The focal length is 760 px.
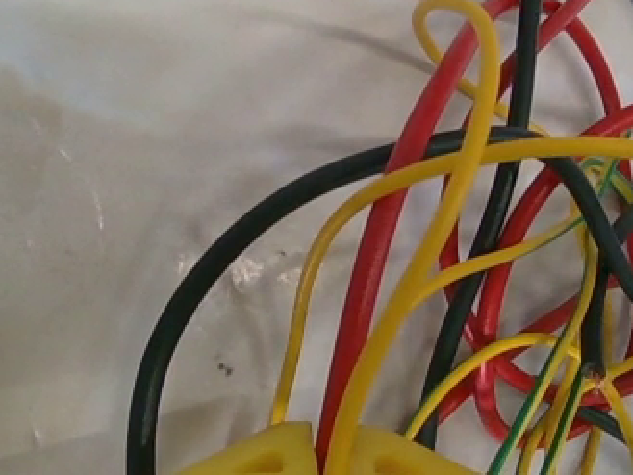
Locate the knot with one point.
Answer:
[605,302]

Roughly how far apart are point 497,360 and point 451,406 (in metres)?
0.011

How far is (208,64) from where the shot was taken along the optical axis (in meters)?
0.100

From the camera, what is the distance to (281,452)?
0.084m

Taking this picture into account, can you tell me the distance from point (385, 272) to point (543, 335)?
0.110ft

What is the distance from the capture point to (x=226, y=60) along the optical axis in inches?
3.98

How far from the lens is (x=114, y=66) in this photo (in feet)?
0.302

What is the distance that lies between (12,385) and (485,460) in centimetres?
8.2

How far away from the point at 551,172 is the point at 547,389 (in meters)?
0.039

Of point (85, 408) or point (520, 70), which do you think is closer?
point (85, 408)

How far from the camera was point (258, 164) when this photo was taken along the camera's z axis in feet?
0.343

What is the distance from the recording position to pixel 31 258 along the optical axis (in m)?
0.087

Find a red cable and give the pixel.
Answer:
(383, 247)

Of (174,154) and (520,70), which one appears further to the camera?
(520,70)

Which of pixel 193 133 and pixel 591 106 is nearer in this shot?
pixel 193 133

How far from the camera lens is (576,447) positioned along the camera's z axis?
0.146 metres

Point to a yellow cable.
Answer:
(414, 283)

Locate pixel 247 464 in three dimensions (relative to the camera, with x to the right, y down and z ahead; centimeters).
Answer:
(-0.7, 2.4, 8.2)

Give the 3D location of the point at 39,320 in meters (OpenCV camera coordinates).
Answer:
(-0.032, 0.009, 0.088)

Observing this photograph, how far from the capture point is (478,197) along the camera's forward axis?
12.7 centimetres
